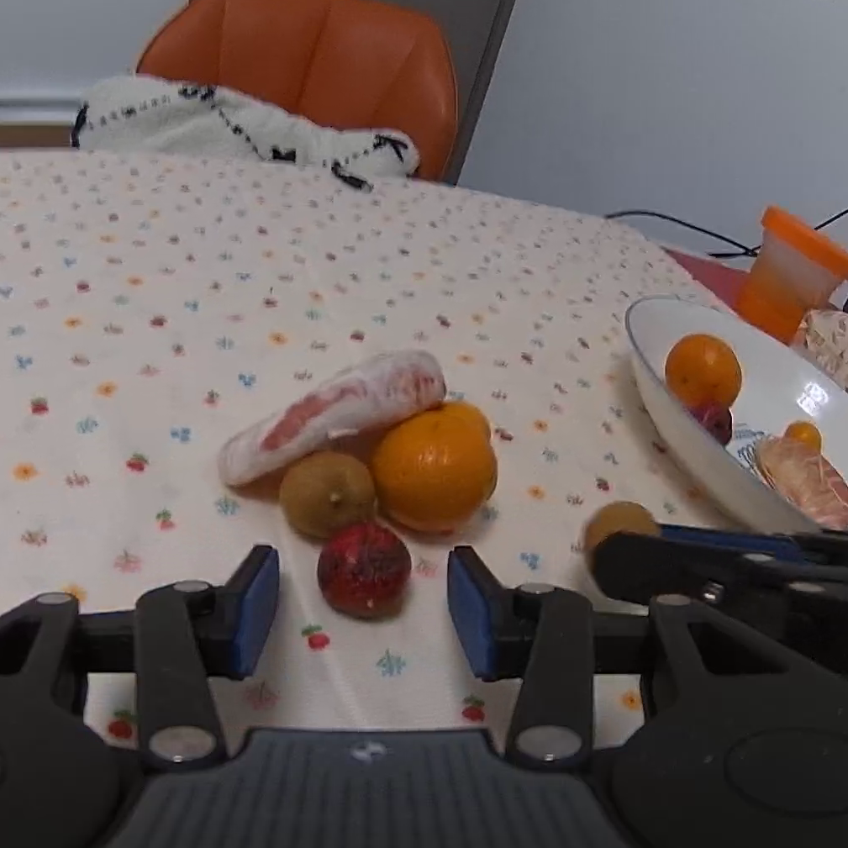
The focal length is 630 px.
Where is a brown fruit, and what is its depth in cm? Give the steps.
Position in the image: (327, 495)
Endpoints: (283, 513), (370, 473)
Size in pixels = √((370 - 283)² + (513 - 473)²) = 96 px
Actual size ≈ 2.8 cm
Distance from the camera = focal length × actual size / size in pixels = 630 × 2.8 / 96 = 18.4 cm
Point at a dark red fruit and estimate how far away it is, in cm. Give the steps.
Position in the image: (365, 571)
Endpoints: (363, 520), (363, 621)
Size in pixels = 621 - 520 = 101 px
Actual size ≈ 2.8 cm
Distance from the camera = focal length × actual size / size in pixels = 630 × 2.8 / 101 = 17.5 cm
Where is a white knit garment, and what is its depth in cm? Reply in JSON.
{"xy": [239, 125], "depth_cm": 75.4}
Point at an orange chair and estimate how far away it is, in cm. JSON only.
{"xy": [306, 54], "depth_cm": 83.7}
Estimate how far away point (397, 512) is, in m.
0.187
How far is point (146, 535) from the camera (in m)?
0.171
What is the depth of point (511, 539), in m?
0.207
